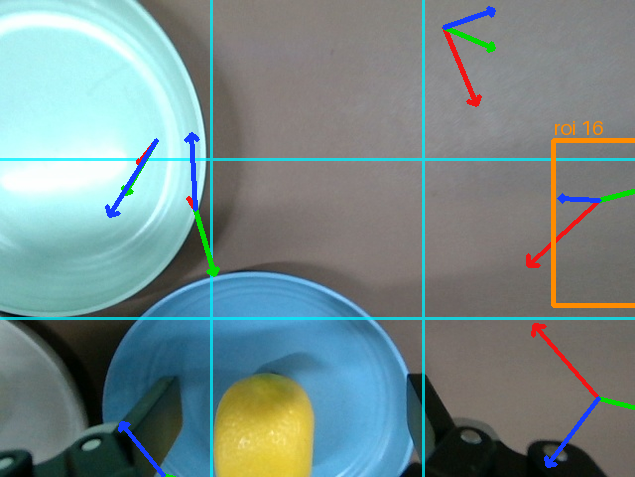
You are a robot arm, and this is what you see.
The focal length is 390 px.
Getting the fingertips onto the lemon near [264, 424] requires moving 1.8 cm to the left, 4.2 cm down and 3.4 cm forward.
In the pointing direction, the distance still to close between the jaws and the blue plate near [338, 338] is 7.2 cm.
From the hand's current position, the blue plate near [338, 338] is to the right.
